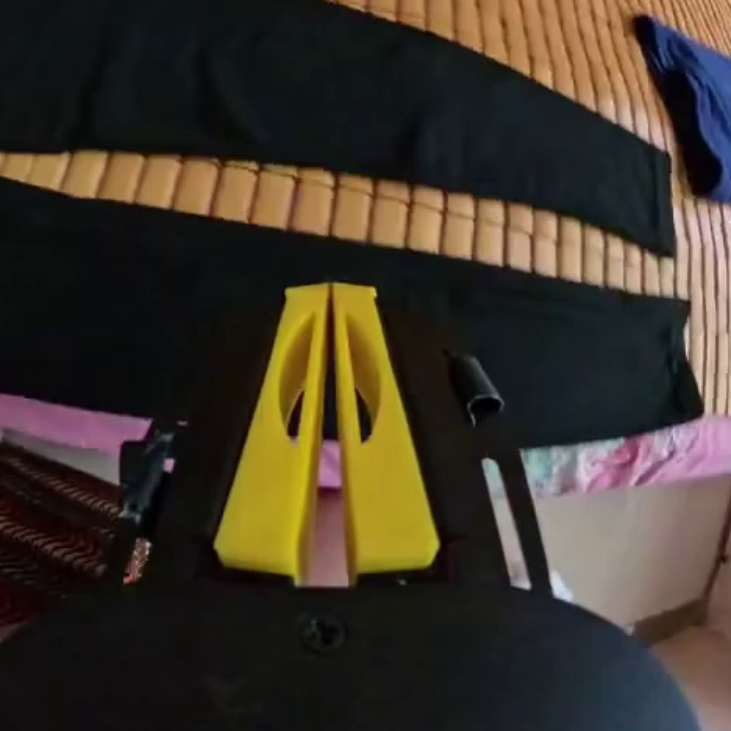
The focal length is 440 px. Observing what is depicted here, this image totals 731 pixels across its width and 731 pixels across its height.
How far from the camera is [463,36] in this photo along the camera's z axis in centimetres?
31.1

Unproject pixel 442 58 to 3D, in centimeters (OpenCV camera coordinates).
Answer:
(6.9, -24.5, 29.7)

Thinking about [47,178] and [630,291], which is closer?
[47,178]

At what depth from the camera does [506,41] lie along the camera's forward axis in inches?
12.85

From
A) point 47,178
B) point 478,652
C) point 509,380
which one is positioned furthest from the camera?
point 509,380

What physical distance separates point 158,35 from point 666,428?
1.840ft

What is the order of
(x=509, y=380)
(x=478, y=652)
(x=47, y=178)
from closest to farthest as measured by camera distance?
(x=478, y=652) → (x=47, y=178) → (x=509, y=380)

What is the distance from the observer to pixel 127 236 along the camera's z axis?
248mm

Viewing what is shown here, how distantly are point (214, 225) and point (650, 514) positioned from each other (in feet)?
4.768

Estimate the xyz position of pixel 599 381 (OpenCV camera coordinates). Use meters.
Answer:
(0.200, 0.019, 0.352)

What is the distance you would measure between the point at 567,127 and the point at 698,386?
29.5 cm

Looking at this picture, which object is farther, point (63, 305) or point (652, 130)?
point (652, 130)

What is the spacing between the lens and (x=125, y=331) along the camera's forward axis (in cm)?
25.1

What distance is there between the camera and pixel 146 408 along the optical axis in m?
0.260

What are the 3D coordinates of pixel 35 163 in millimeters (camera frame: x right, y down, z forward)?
(-229, -132, 227)

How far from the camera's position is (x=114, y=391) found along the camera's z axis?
9.97 inches

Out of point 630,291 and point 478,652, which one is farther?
point 630,291

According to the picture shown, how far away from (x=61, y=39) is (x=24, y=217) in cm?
14.5

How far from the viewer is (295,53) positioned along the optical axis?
26.3 cm

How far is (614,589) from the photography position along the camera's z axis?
45.50 inches

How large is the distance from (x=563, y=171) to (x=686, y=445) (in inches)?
12.26

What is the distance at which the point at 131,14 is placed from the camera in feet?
0.754

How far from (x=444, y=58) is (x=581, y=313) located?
240mm
